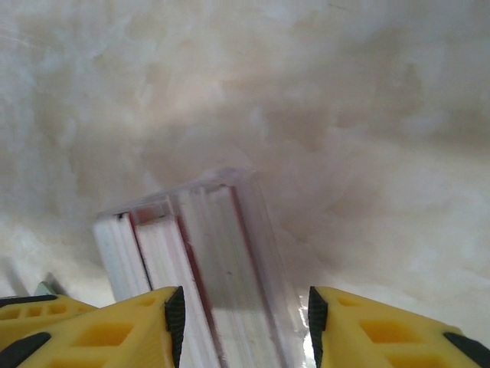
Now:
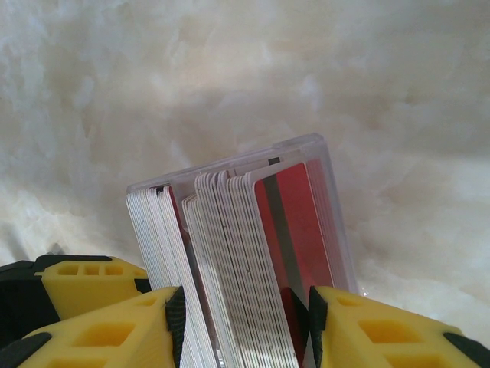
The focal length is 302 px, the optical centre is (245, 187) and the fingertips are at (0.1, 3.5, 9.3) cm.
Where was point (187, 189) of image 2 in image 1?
[147, 214]
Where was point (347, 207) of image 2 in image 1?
[297, 222]
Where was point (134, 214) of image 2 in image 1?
[99, 239]
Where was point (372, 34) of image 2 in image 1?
[303, 70]
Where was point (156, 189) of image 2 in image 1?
[117, 216]
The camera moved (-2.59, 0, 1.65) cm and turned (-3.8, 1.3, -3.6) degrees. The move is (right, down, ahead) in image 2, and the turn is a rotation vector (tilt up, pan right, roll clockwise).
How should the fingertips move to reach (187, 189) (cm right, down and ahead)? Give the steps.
In image 1: (147, 214)
Lens distortion: small
Corrected for the turn = (147, 214) rotated by (3.8, -1.3, 3.6) degrees = (139, 188)
Parallax in x = 139 - 187 = -48 px
Pixels from centre = 139 - 245 = -106 px
Depth = (focal length × move right - pixels from centre × move ahead) / parallax = (302 × (-2.59) - (-106) × 1.65) / (-48) = (-782.18 - (-174.9)) / (-48) = -607.28 / (-48) = 12.7 cm
Right of the camera = (x - centre x) × depth / focal length = (187 - 245) × 12.7 / 302 = -2.4 cm
Down from the camera = (y - centre y) × depth / focal length = (189 - 187) × 12.7 / 302 = 0.1 cm
Offset = (right, down, depth) - fingertips = (-2.4, 0.1, 12.7) - (0.1, 3.5, 9.3) = (-2.5, -3.4, 3.4) cm
Between the fingers? no
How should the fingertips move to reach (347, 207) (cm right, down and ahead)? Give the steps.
In image 1: (297, 222)
Lens distortion: small
Corrected for the turn = (297, 222) rotated by (3.8, -1.3, 3.6) degrees = (288, 205)
Parallax in x = 288 - 347 = -59 px
Pixels from centre = 288 - 245 = 43 px
Depth = (focal length × move right - pixels from centre × move ahead) / parallax = (302 × (-2.59) - 43 × 1.65) / (-59) = (-782.18 - 70.95) / (-59) = -853.13 / (-59) = 14.5 cm
Right of the camera = (x - centre x) × depth / focal length = (347 - 245) × 14.5 / 302 = 4.9 cm
Down from the camera = (y - centre y) × depth / focal length = (207 - 187) × 14.5 / 302 = 1.0 cm
Offset = (right, down, depth) - fingertips = (4.9, 1.0, 14.5) - (0.1, 3.5, 9.3) = (4.8, -2.5, 5.2) cm
Between the fingers? no
